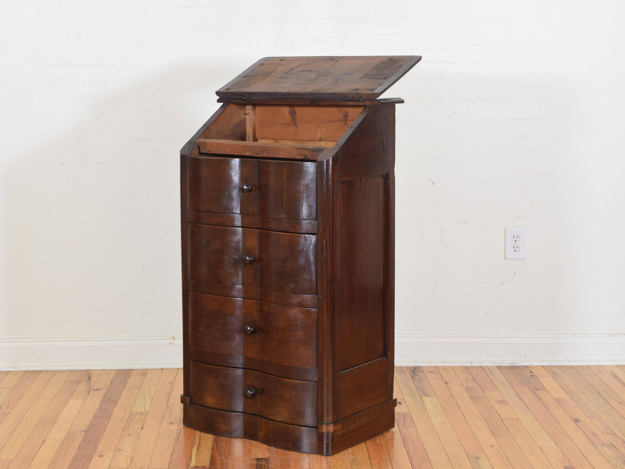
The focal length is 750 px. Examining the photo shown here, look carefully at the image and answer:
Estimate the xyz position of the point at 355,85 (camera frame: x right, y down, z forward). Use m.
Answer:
(0.11, -0.40, 2.01)

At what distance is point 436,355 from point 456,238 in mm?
440

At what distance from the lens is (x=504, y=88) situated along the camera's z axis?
106 inches

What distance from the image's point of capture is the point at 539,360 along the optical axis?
2.81 metres

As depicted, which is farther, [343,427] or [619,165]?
[619,165]

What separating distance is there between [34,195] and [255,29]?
3.25 ft

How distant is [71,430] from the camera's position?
219 centimetres

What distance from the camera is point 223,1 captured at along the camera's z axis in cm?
260

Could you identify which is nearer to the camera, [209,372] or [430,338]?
[209,372]

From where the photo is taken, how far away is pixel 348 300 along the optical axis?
203cm

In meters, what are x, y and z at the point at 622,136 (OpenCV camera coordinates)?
(1.11, -0.35, 2.73)

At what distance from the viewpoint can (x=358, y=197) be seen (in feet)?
6.59

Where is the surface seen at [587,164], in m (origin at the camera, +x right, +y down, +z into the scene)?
(0.99, -0.25, 2.74)

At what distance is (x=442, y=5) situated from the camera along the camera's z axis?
2.63m

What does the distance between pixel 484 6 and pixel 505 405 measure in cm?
137

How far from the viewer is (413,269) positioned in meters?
2.77

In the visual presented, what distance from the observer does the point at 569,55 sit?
2.67 meters

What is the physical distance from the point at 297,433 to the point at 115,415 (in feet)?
2.07

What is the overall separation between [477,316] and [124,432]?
134cm

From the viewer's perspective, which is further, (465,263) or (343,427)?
(465,263)

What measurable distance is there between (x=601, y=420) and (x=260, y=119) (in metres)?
1.37
